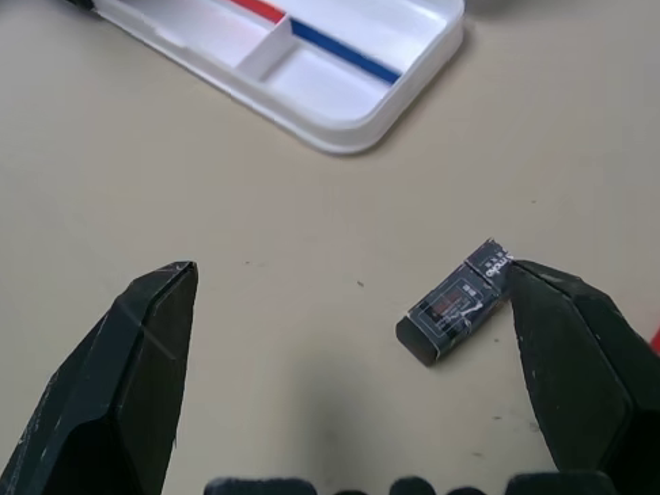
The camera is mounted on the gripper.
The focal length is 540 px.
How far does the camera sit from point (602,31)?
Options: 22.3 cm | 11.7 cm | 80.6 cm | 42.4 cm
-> 22.3 cm
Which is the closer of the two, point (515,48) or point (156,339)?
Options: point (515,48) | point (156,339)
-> point (156,339)
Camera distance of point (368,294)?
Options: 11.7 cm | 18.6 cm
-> 18.6 cm
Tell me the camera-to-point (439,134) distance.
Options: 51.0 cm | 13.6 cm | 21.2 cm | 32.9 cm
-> 21.2 cm
